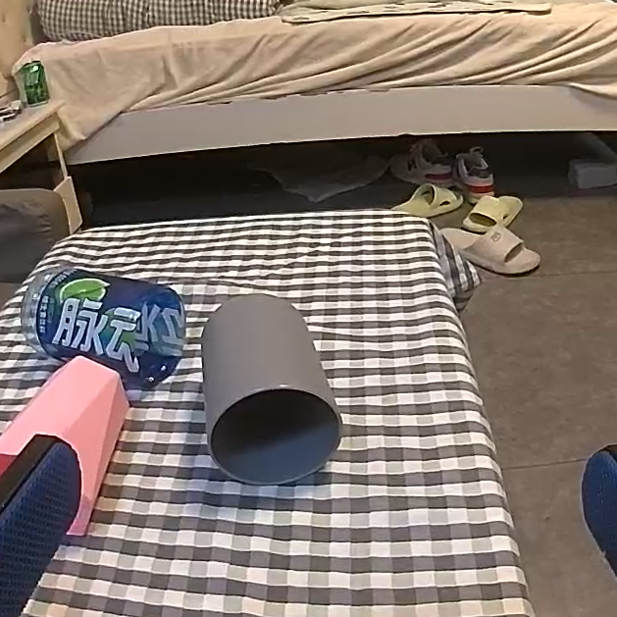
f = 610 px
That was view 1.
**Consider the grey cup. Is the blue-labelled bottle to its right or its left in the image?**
left

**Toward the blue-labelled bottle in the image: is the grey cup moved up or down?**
up

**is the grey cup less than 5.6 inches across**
Yes.

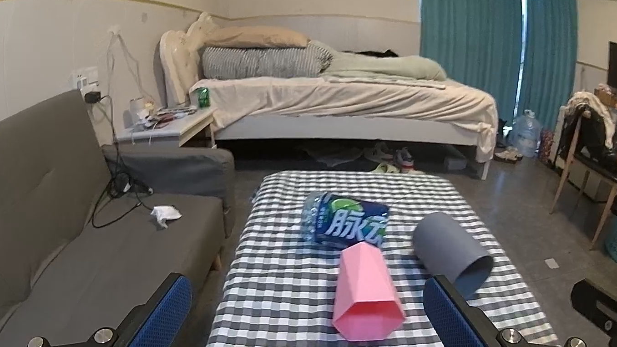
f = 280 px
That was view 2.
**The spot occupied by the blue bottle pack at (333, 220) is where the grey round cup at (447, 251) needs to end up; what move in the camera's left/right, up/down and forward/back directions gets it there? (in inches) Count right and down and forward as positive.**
[-4.9, -1.2, +2.6]

